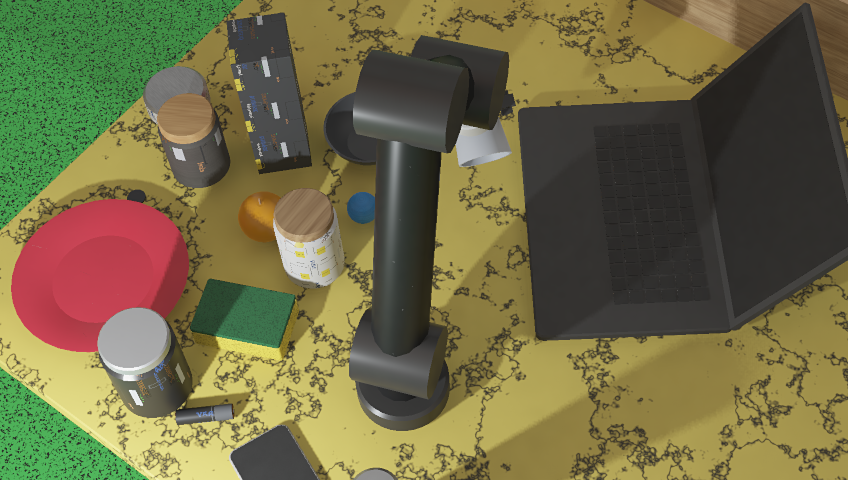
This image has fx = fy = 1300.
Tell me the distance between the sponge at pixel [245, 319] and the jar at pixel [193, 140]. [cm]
24
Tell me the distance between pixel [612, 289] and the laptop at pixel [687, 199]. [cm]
16
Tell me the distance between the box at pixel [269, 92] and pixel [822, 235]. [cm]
65
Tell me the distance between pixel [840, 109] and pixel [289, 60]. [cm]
73
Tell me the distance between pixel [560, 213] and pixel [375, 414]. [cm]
36
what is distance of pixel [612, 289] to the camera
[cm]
155
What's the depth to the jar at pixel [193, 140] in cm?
159
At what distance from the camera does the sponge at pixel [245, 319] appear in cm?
152
